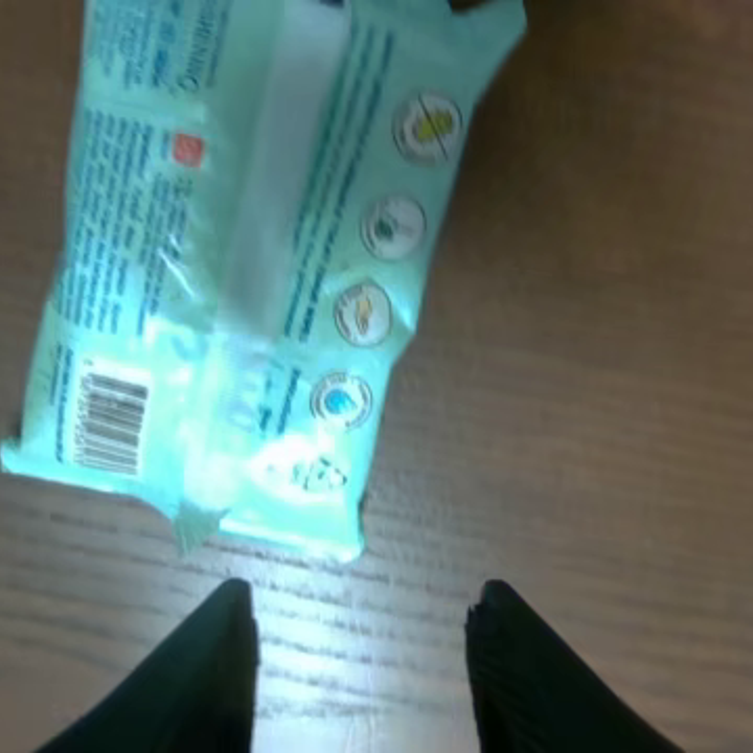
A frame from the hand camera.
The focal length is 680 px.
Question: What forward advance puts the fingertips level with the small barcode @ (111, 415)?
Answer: 5.3 centimetres.

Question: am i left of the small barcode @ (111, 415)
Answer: Nope.

